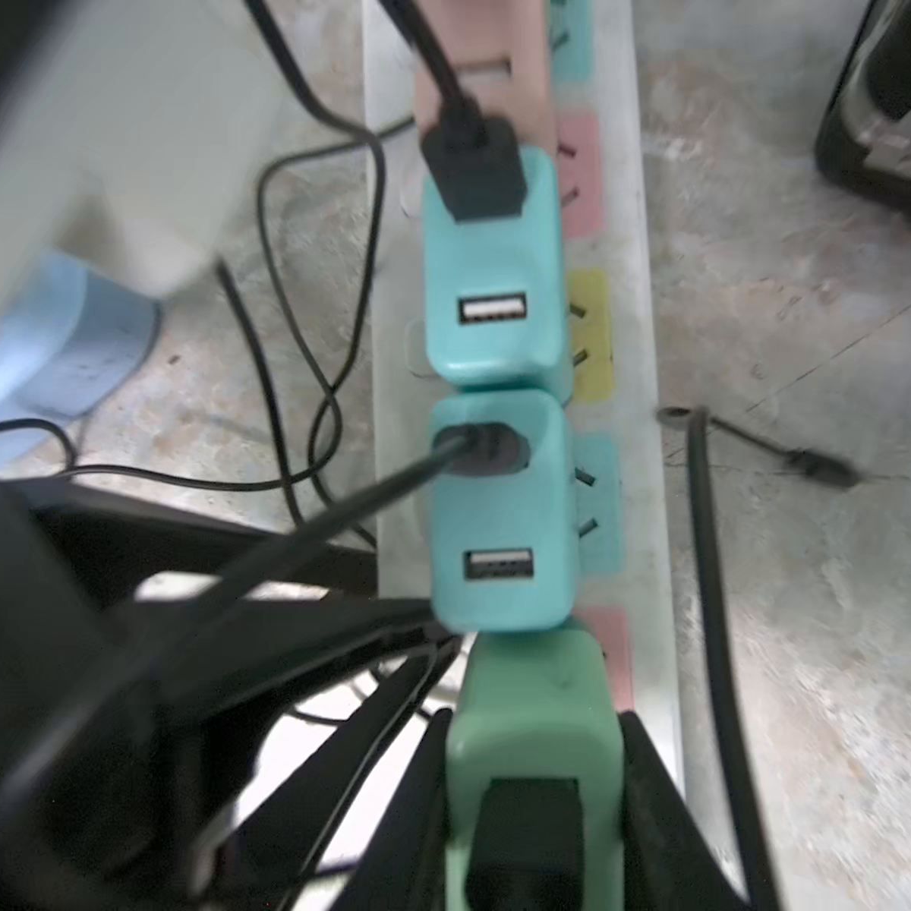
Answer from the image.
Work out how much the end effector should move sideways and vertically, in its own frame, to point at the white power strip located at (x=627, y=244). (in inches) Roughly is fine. right 1 in, then up 3 in
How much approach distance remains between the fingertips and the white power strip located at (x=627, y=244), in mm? 85 mm
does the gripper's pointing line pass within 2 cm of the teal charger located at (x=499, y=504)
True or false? false
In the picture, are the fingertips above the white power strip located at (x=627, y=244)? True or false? false
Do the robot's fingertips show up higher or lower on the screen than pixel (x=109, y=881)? higher
